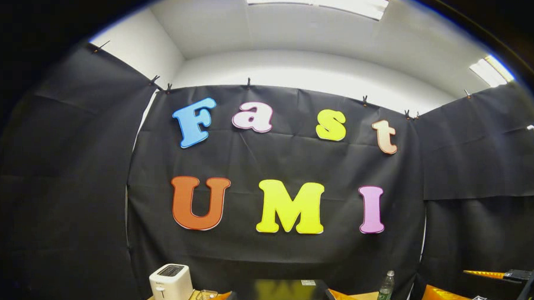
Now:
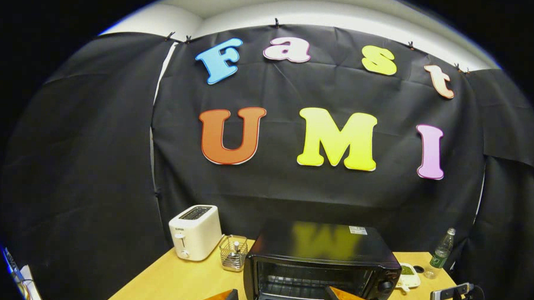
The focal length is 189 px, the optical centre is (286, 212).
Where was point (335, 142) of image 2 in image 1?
[288, 211]
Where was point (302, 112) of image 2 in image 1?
[261, 184]
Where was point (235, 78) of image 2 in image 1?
[205, 145]
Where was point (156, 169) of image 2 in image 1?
[129, 226]
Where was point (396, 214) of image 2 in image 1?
[344, 266]
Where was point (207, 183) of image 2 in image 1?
[178, 244]
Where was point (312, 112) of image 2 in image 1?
[269, 184]
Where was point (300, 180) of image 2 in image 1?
[259, 244]
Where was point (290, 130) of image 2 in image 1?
[250, 201]
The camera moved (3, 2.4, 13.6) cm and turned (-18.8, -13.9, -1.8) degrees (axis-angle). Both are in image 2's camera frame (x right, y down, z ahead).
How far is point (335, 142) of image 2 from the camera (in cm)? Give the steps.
Same point in image 1: (288, 211)
Lens distortion: too large to triangulate
Depth by eye ≈ 71.1 cm
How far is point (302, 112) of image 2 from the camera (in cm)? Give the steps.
Same point in image 1: (261, 184)
Lens distortion: too large to triangulate
Depth by eye ≈ 68.7 cm
